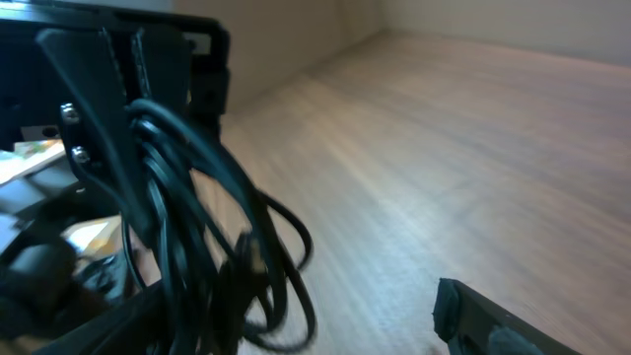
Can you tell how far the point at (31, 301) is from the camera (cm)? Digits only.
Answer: 29.7
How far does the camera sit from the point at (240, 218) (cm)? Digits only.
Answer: 48.7
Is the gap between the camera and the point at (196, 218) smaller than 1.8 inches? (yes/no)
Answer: no
